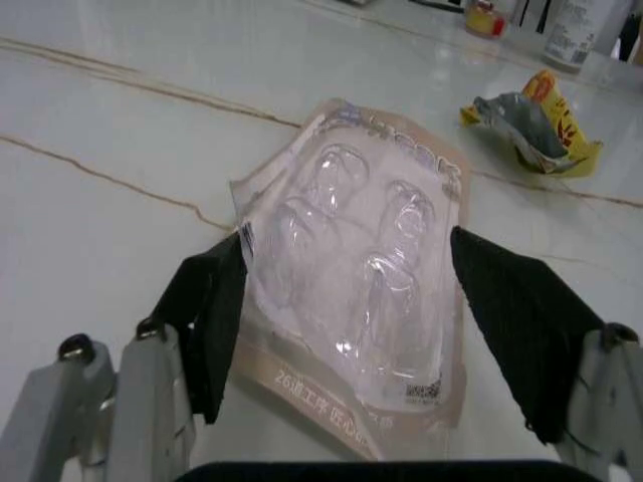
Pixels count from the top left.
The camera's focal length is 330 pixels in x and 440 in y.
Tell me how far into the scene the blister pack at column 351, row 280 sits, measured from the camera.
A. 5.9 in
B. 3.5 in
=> A
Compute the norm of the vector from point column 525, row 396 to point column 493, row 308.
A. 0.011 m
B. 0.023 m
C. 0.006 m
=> B
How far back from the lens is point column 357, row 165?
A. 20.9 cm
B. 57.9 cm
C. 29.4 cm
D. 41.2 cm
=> A
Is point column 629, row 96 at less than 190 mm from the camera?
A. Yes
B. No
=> B
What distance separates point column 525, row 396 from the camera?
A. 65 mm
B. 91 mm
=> B
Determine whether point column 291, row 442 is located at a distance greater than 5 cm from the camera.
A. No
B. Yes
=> B
